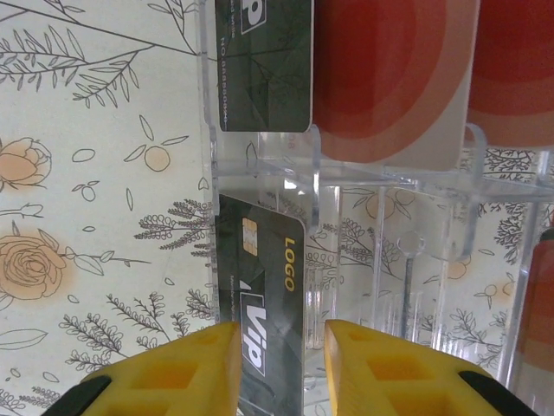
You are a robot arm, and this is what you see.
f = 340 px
Prompt: How far away does point (123, 199) sit from the point where this was shot?
Response: 12.6 cm

Prompt: Under 8 cm from the camera, point (536, 112)?
Response: Yes

Prompt: Does point (70, 360) appear closer to the camera than point (243, 237) in this picture?
Response: No

Prompt: So how far away from us is point (246, 128) in this picture?
Response: 10.7 cm

Prompt: Next: point (124, 181) or point (375, 120), which is closer to the camera?
Response: Point (375, 120)

Prompt: Point (246, 128) from point (124, 181), distance?
Response: 5.2 cm

